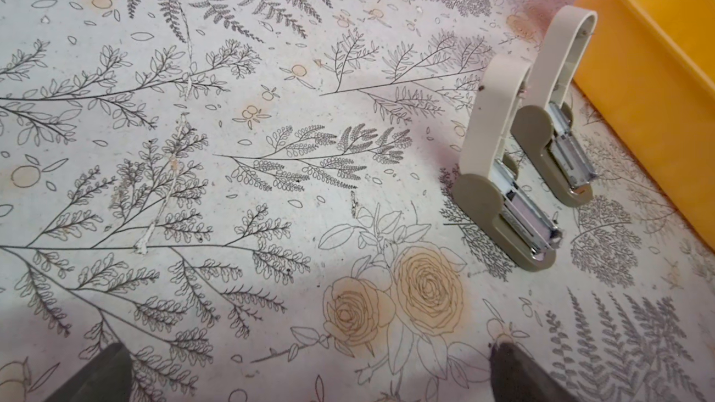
Along where the gripper points, the separation between its tips and the yellow plastic tray at (714,126) is 0.15 meters.
